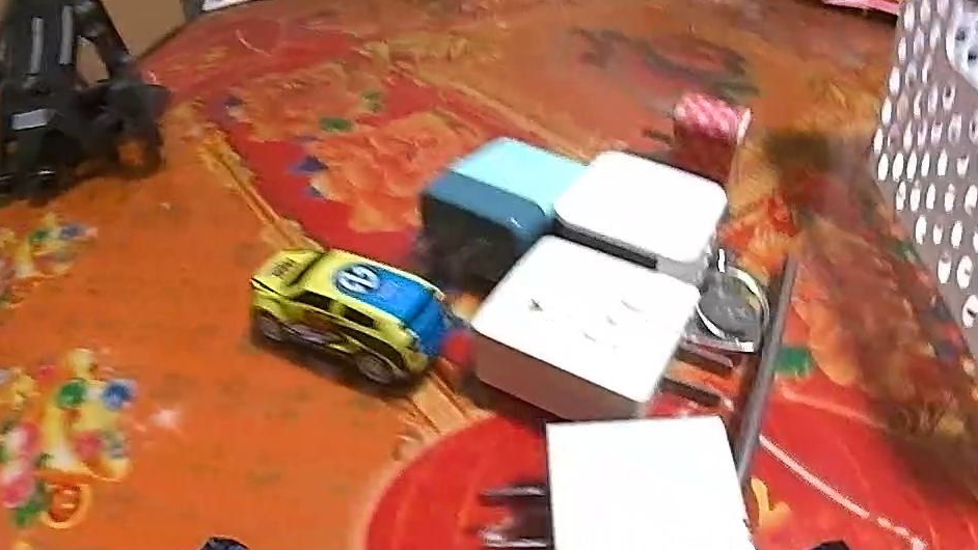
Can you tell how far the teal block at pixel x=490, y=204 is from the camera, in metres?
0.192
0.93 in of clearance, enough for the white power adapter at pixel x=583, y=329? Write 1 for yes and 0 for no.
0
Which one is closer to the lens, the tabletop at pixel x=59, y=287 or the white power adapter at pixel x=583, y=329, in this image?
white power adapter
